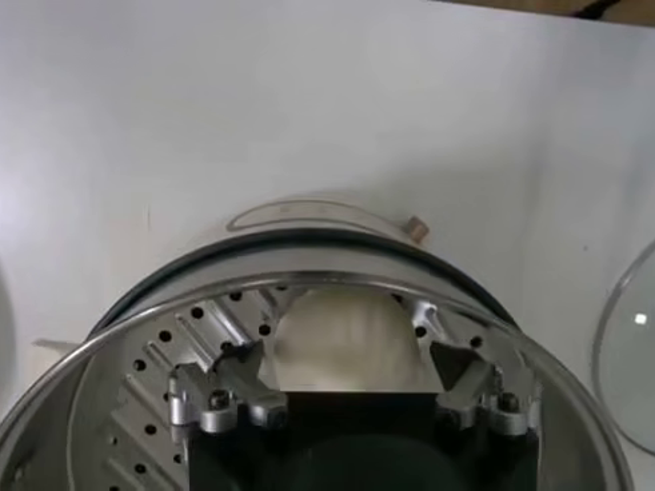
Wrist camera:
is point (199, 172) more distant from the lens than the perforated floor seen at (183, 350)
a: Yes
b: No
a
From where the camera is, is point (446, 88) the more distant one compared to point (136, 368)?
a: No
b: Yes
b
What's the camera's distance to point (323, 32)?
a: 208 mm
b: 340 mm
b
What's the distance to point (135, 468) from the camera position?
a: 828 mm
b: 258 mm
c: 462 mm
b
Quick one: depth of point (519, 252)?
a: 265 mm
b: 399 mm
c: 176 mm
b
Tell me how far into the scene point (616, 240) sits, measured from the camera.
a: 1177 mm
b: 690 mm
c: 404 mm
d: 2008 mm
c
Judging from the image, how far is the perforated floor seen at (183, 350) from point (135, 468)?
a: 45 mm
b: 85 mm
b
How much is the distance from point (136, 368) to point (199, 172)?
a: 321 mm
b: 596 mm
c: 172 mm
c
